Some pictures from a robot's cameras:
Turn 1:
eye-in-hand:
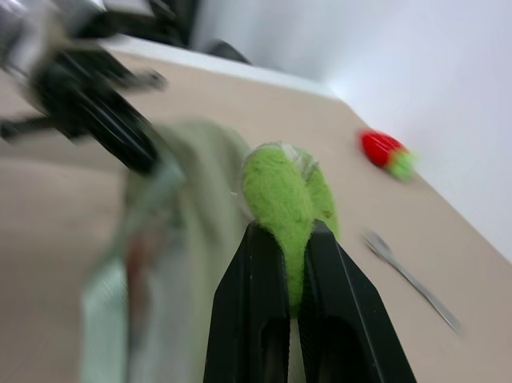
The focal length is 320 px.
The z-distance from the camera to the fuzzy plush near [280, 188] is 8.1 cm.
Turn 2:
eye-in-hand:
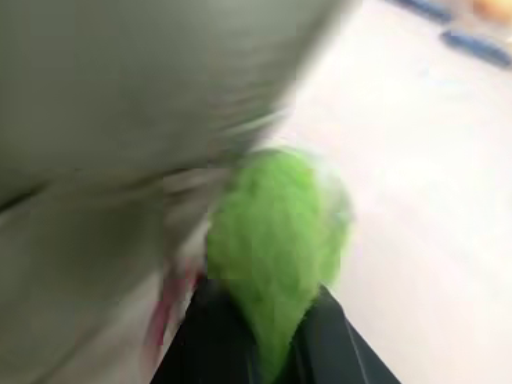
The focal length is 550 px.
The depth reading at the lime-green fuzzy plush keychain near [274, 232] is 7.7 cm.
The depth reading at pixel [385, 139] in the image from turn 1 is 63.2 cm.
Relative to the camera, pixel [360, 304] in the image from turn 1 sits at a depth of 6.3 cm.
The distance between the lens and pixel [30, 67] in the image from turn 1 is 19.3 cm.
